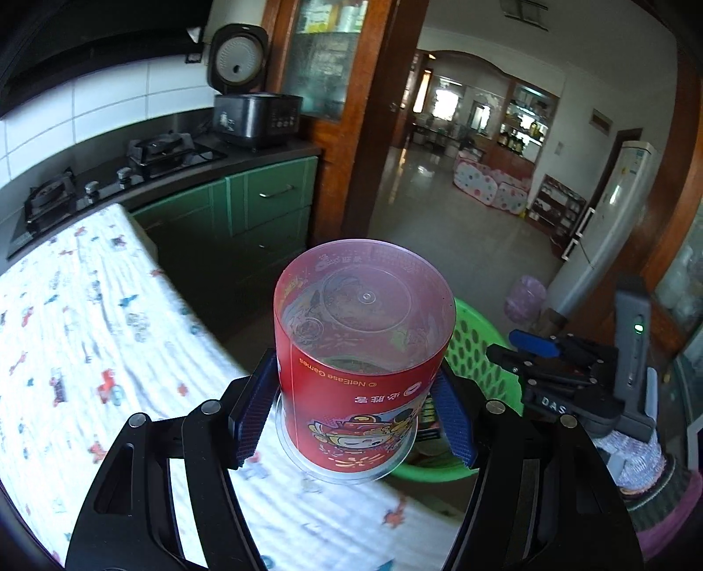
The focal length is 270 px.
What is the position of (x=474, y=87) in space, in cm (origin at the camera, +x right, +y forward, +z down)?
(218.5, 357.8, -355.3)

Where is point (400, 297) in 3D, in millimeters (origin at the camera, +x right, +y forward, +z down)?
(14, 81, 4)

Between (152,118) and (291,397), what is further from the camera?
(152,118)

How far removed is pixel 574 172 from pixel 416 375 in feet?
14.293

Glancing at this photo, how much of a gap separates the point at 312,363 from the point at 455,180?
13.203ft

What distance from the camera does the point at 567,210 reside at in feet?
9.460

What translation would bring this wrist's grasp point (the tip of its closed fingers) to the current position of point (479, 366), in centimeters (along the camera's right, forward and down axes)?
(19.0, 23.2, 9.1)

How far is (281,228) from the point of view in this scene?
999mm

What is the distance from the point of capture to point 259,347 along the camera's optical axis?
1.071 metres

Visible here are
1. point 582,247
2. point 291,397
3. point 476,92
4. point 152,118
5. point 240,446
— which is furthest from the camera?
point 476,92

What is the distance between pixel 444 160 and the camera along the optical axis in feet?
15.710

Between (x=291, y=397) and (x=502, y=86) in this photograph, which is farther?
(x=502, y=86)

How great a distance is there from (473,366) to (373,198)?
39.89 inches

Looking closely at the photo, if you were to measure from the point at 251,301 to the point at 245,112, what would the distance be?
28.87 inches

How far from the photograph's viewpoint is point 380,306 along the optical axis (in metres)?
0.079

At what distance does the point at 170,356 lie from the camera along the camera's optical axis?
0.213 m

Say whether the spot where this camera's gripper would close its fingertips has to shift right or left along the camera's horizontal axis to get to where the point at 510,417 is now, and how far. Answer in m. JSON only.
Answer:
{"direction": "right", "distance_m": 0.049}

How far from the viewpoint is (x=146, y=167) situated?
584 mm

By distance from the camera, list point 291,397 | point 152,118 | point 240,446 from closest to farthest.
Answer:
point 240,446
point 291,397
point 152,118

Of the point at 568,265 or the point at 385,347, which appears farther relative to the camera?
the point at 568,265

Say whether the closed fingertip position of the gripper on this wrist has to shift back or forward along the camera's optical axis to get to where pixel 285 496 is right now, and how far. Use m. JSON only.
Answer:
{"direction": "forward", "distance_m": 0.019}

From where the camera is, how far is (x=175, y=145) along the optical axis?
2.142ft

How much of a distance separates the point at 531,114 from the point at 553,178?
1300mm

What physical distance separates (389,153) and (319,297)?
4.715 metres

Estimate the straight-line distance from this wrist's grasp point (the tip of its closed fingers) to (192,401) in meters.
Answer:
0.165

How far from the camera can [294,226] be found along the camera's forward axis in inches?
41.61

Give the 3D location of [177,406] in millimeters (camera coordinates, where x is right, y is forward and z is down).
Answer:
(-152, 180, 106)
